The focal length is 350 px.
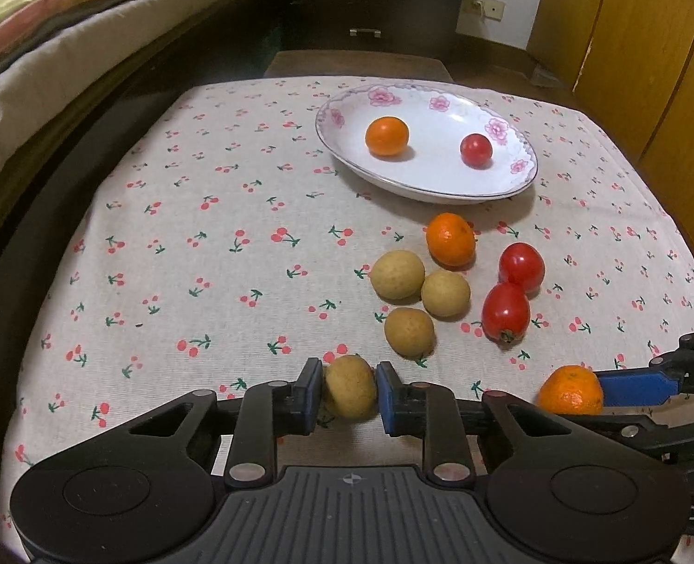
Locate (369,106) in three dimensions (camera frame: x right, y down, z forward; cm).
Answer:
(2.2, -16.8, 30.3)

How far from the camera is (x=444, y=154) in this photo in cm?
28.2

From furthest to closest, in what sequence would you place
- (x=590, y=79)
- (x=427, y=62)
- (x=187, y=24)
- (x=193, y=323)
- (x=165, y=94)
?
(x=590, y=79), (x=427, y=62), (x=187, y=24), (x=165, y=94), (x=193, y=323)

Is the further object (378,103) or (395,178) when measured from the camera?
(378,103)

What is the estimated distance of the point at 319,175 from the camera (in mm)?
261

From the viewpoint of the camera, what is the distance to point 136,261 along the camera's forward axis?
20.2cm

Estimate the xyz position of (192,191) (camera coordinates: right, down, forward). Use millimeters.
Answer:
(-119, -70, 244)

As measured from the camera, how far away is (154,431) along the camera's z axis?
0.249 ft

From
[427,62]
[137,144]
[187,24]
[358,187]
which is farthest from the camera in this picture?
[427,62]

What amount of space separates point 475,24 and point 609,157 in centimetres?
119.3

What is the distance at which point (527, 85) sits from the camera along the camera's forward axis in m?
1.12

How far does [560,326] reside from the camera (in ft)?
0.64

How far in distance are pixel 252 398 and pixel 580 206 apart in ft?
1.04

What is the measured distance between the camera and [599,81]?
73.2 centimetres

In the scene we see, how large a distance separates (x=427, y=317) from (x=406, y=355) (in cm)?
2.2

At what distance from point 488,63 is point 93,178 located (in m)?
1.54

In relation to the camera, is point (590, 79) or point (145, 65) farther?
point (590, 79)

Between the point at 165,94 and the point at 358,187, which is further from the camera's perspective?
the point at 165,94

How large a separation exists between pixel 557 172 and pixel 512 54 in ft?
4.34

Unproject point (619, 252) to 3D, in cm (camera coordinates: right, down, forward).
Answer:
(24.1, -2.8, 23.7)

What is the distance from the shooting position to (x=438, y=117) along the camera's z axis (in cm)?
31.4

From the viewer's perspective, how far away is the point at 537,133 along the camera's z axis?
339mm

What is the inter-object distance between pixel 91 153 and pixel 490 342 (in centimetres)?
34.0
